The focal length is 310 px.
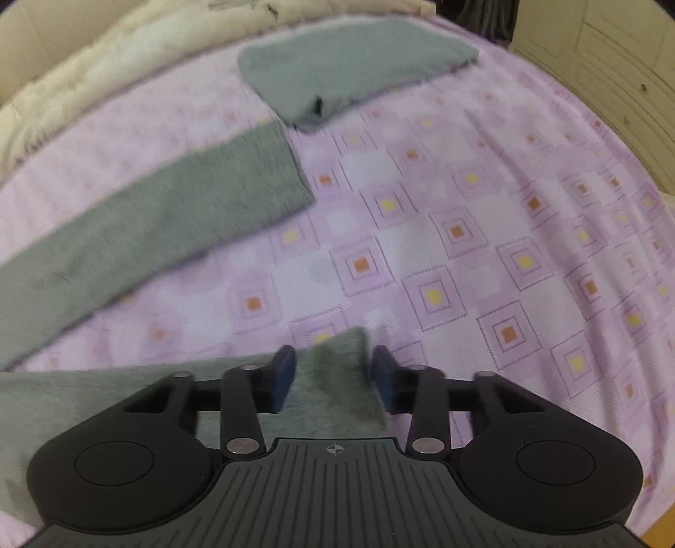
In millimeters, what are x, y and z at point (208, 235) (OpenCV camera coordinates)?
(-100, -49, 229)

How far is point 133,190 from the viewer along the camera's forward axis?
271 millimetres

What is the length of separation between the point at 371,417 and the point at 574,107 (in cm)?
45.2

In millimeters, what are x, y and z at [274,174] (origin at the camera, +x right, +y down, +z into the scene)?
(-54, -102, 248)

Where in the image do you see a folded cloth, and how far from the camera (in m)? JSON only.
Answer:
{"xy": [350, 72], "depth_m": 0.308}

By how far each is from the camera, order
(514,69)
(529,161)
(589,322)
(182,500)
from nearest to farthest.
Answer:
(182,500) → (589,322) → (529,161) → (514,69)

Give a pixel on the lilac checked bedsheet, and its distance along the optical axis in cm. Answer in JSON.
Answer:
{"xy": [485, 253], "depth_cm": 20.9}

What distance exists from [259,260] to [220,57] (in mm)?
469

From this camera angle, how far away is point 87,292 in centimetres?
22.3

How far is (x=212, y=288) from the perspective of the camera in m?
0.21

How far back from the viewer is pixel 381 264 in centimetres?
20.8

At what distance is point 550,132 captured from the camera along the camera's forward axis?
268 mm

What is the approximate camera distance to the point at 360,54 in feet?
1.09

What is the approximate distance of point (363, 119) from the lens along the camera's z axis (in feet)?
0.92

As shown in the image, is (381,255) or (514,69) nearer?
(381,255)

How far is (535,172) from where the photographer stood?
9.34 inches

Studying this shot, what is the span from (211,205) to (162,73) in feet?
1.51

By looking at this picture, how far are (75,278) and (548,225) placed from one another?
411 mm
